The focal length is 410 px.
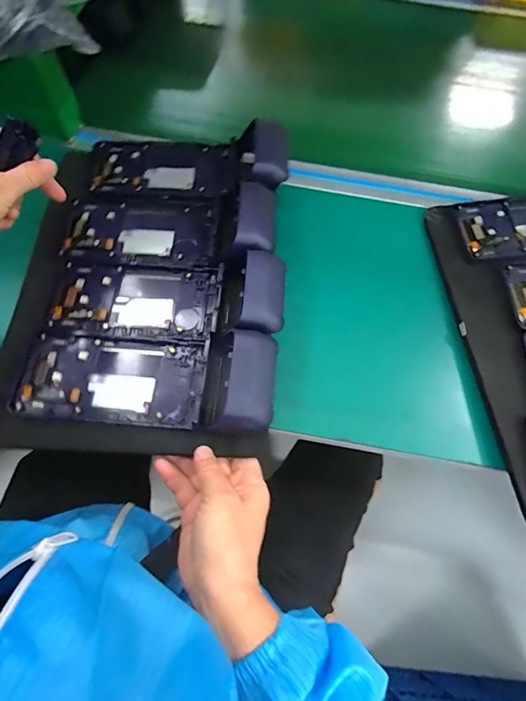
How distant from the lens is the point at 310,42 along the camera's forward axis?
2.505 feet

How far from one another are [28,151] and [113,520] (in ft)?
1.12

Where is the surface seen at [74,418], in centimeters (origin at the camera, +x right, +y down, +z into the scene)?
(-16.0, 5.7, 34.6)

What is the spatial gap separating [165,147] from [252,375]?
1.101ft

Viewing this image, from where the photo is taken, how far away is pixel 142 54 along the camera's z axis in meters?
0.62

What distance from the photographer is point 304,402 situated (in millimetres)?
385

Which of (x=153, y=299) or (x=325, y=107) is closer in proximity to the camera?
(x=153, y=299)

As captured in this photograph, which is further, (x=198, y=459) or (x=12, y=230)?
(x=12, y=230)

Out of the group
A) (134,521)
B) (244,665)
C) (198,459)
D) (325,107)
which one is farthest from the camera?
(325,107)

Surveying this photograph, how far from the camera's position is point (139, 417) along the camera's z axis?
349 millimetres

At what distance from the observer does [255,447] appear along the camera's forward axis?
0.35 m

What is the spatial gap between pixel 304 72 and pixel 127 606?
0.86 meters

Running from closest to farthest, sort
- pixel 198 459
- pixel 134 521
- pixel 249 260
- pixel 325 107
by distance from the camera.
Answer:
pixel 198 459 → pixel 249 260 → pixel 134 521 → pixel 325 107

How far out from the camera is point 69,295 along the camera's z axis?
1.310 feet

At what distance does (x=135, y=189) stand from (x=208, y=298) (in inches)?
6.76

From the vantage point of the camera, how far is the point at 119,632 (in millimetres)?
205

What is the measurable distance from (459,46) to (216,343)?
2.500 feet

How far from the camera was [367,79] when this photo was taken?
77.4cm

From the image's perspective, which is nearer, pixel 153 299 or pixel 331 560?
pixel 153 299

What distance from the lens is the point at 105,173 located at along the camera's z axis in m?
0.47

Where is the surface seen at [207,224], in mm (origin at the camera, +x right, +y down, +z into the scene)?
(-60, -136, 441)

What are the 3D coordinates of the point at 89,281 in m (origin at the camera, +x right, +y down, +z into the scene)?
(-0.173, -0.068, 0.408)
